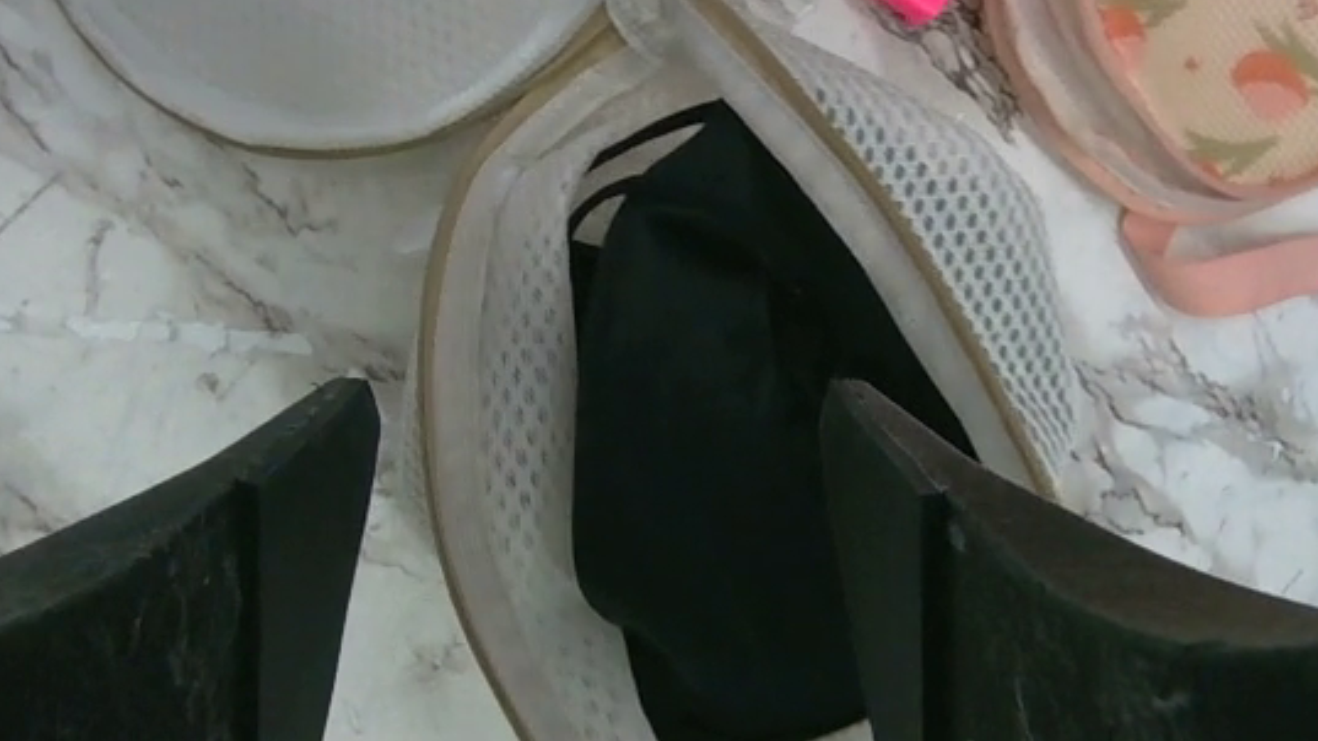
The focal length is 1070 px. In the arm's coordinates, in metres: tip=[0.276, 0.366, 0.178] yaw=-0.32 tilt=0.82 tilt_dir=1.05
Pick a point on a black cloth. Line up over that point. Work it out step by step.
Black cloth: at (730, 310)
Going straight down, the gripper lands at: (538, 339)
Error right in the picture: about 0.037 m
Error up in the picture: about 0.005 m
Picture right, in the arm's axes = (cos(yaw), sin(yaw)) = (cos(-0.32), sin(-0.32)) = (0.949, -0.315)
Picture up, in the arm's axes = (-sin(yaw), cos(yaw)) = (0.315, 0.949)
Move = error right * picture right + error up * picture up = 0.037 * (0.949, -0.315) + 0.005 * (0.315, 0.949) = (0.037, -0.007) m
Target = tip + move = (0.276, 0.366) + (0.037, -0.007) = (0.313, 0.359) m
Distance to move = sqrt(0.037^2 + (-0.007)^2) = 0.038 m
Already lined up (within 0.02 m)? 0.038 >= 0.02, so no
